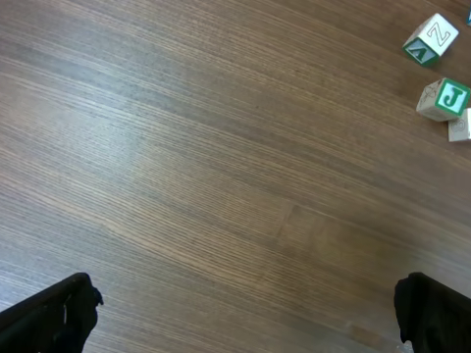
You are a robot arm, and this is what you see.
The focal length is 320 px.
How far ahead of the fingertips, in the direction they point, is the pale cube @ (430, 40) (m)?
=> 0.261 m
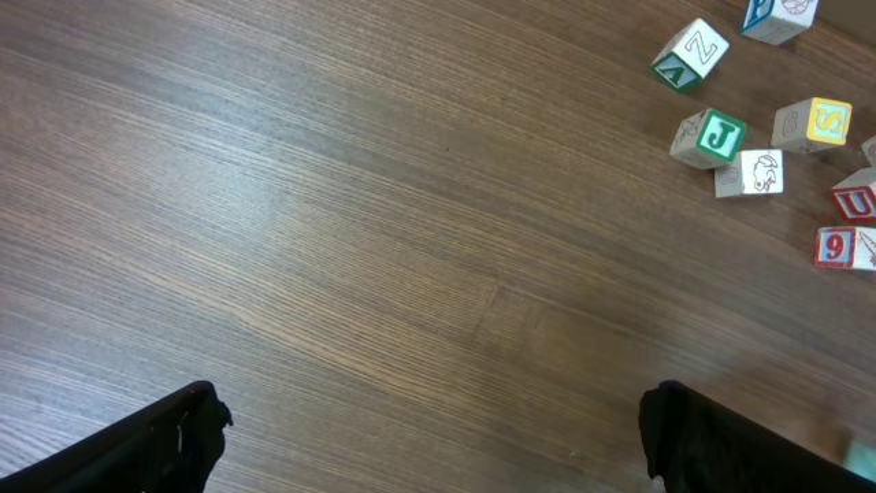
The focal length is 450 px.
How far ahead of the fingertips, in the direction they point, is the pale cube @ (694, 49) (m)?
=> 0.263 m
